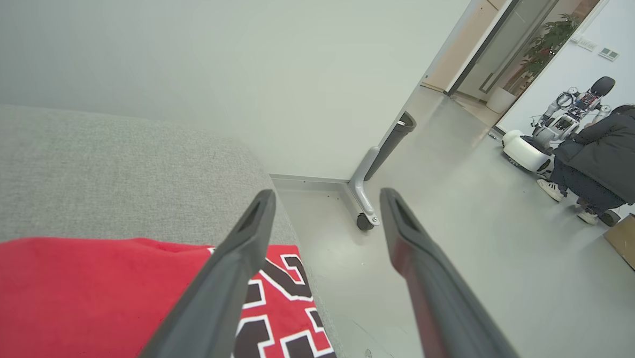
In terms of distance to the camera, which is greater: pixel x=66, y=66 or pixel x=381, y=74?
That would be pixel x=381, y=74.

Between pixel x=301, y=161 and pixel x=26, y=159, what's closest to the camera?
The closer one is pixel x=26, y=159.

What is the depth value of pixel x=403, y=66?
That's 76.5 cm.

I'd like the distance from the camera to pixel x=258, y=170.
Roughly 38.8 cm.

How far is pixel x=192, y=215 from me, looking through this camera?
Looks like 26.1 cm.

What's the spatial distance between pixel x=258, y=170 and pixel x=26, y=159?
The distance is about 24.0 cm.

